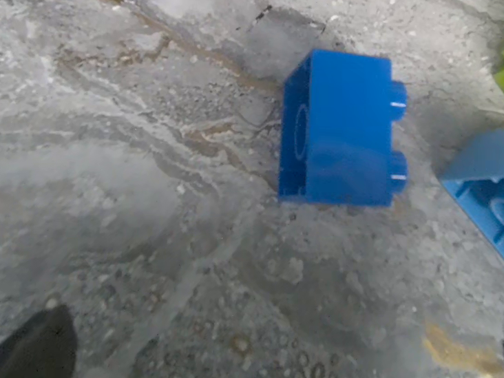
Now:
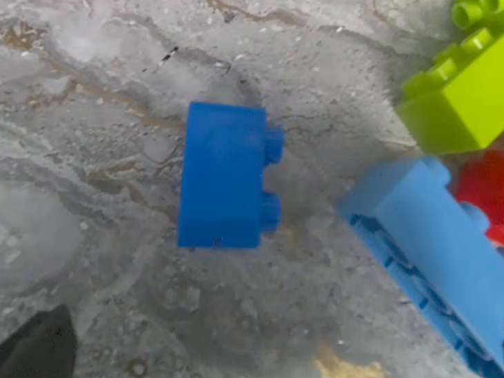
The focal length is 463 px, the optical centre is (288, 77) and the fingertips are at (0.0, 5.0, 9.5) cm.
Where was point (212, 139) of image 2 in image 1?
[337, 88]
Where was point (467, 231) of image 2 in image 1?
out of view
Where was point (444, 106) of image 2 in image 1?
out of view
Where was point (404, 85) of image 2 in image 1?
out of view
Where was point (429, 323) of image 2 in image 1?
out of view
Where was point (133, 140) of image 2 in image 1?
[229, 101]
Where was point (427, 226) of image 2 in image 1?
out of view
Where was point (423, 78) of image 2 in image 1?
out of view
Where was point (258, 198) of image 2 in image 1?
[387, 155]
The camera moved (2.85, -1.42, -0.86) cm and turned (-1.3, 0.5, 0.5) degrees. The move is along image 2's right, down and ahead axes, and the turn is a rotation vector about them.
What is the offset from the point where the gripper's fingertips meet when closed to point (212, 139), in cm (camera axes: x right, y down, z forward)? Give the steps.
Match in image 1: (337, 88)
Lens distortion: small
Corrected for the turn = (337, 88) rotated by (1.3, -0.5, -0.5) degrees = (333, 77)
Disparity in x = 333 - 212 = 121 px
Pixels from centre = 333 - 288 = 45 px
Depth = (focal length * move right - pixels from centre * move ahead) / disparity = (463 * 2.85 - 45 * (-0.86)) / 121 = (1319.55 - (-38.7)) / 121 = 1358.25 / 121 = 11.2 cm
Right of the camera = (x - centre x) * depth / focal length = (212 - 288) * 11.2 / 463 = -1.8 cm
Down from the camera = (y - centre y) * depth / focal length = (139 - 77) * 11.2 / 463 = 1.5 cm
Offset = (right, down, depth) - fingertips = (-1.8, 1.5, 11.2) - (0.0, 5.0, 9.5) = (-1.8, -3.5, 1.7) cm
If I closed now, would that point be between the fingertips? no
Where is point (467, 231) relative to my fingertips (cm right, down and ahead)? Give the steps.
Match in image 1: out of view, so can't triangulate
Depth by eye: about 12.1 cm
Right of the camera: about 4.7 cm
Down from the camera: about 3.8 cm
Offset = (right, down, depth) - fingertips = (4.7, 3.8, 12.1) - (0.0, 5.0, 9.5) = (4.7, -1.2, 2.6) cm
If I closed now, would that point be between the fingertips? no
